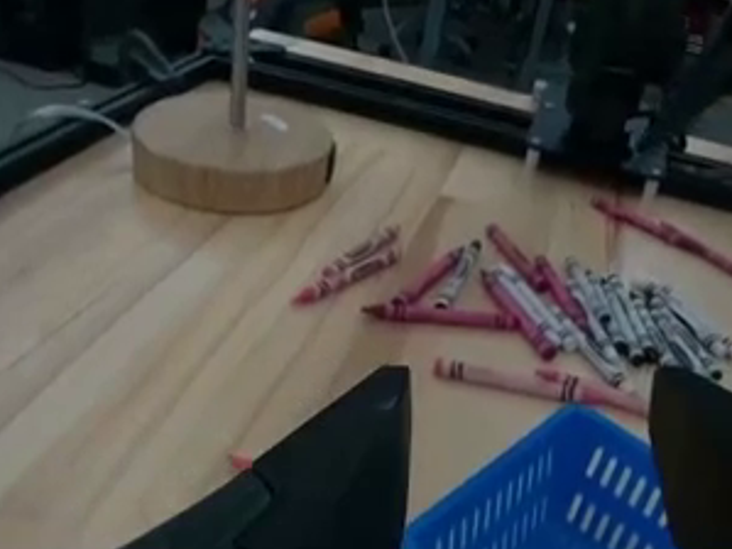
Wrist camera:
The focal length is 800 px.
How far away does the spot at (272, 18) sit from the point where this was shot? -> 221.6 cm
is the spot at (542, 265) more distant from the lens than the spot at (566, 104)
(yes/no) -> No
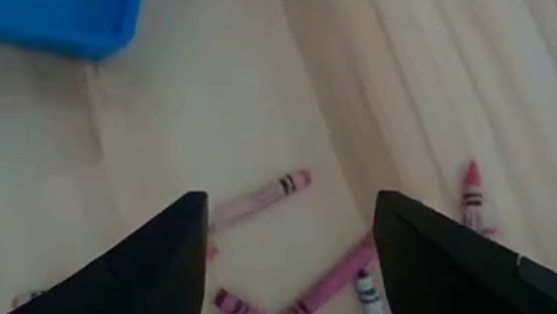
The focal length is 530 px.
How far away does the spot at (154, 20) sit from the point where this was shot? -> 26.3 cm
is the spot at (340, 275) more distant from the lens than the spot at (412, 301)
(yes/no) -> Yes
